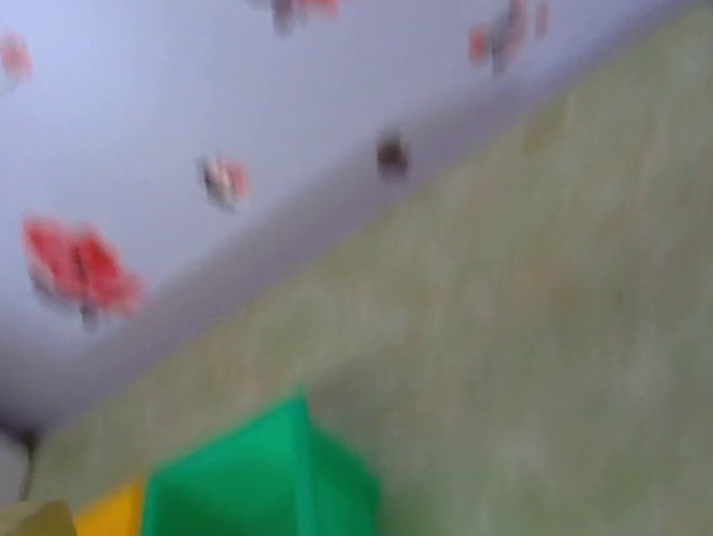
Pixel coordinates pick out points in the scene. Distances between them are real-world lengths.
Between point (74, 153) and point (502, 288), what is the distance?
351 mm

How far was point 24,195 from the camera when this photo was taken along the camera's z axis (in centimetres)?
54.3

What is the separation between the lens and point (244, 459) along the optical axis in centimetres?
39.8

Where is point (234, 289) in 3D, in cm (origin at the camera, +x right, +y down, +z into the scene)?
(-11.7, 2.1, 63.2)

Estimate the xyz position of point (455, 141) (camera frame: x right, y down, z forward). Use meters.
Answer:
(0.088, -0.112, 0.577)

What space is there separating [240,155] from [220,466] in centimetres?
26.4

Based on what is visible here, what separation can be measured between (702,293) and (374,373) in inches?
8.63

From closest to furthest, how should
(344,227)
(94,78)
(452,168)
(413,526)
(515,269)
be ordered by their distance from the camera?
(413,526) < (515,269) < (94,78) < (452,168) < (344,227)

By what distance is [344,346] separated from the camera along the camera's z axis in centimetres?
49.8

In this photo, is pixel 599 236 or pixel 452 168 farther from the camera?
pixel 452 168

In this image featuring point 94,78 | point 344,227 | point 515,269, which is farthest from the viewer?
point 344,227

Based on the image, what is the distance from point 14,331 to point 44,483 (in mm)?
147

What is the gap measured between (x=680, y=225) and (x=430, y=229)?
0.194 m

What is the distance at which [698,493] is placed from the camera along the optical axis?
0.962 feet

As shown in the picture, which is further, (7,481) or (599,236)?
(7,481)

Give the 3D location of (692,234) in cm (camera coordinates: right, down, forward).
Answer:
(19.9, -2.0, 37.7)

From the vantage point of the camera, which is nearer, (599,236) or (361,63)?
(599,236)

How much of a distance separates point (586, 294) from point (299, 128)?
0.276 meters

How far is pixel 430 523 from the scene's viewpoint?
36.6 cm

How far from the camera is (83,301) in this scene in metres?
0.614

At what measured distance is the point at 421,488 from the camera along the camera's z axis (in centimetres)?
38.4

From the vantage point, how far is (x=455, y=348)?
0.433m

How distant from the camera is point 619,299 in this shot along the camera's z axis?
38.0 cm
